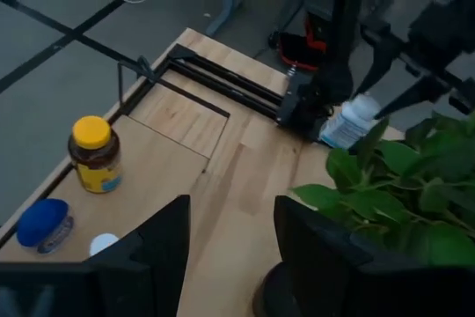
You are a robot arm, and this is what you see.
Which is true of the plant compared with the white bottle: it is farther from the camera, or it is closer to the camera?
closer
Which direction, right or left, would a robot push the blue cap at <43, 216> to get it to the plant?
right
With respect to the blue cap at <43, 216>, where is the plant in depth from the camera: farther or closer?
closer
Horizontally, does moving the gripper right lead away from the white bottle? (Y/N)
N
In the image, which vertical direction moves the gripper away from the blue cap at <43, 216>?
up
